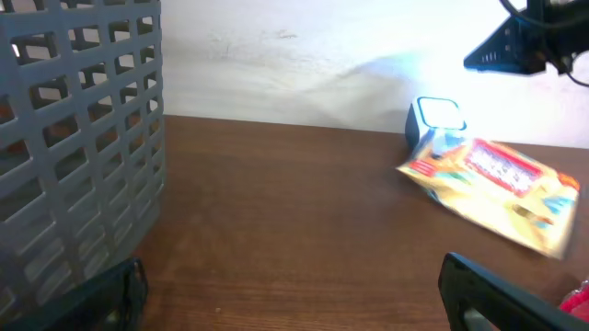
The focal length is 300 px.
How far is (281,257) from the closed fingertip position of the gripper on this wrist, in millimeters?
236

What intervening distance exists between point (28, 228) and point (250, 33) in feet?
1.592

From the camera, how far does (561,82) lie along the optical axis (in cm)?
57.0

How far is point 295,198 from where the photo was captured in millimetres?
415

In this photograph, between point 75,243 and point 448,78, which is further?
point 448,78

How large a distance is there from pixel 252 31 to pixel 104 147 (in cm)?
41.0

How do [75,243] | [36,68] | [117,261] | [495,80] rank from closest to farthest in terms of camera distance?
[36,68] < [75,243] < [117,261] < [495,80]

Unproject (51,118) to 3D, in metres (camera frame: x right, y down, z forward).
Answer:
(-0.136, -0.027, 0.165)

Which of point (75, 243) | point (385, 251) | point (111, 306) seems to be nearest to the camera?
point (111, 306)

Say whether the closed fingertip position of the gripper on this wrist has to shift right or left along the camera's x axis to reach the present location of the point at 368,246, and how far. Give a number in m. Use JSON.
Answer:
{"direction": "right", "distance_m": 0.085}

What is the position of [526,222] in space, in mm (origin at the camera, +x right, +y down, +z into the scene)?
(292, 72, 374)

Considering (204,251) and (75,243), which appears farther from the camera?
(204,251)

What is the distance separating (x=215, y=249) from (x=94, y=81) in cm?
19.6

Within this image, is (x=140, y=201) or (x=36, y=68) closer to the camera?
(x=36, y=68)

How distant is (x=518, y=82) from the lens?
574 mm

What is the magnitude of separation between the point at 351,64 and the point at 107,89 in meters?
0.458

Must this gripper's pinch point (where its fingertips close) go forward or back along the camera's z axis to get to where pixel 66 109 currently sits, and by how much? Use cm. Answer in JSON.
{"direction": "forward", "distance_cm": 8.0}

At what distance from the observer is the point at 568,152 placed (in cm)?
61.0

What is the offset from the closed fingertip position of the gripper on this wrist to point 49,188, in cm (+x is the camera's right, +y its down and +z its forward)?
(-14.2, -2.1, 7.6)

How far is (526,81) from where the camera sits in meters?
0.572

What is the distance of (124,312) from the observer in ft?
0.277

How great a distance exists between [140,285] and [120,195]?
187 mm

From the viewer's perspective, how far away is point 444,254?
0.341 meters

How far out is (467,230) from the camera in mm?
379

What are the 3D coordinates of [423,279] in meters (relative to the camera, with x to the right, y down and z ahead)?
(0.133, 0.118, 0.308)

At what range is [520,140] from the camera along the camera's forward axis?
2.071 feet

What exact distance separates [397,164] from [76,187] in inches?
17.80
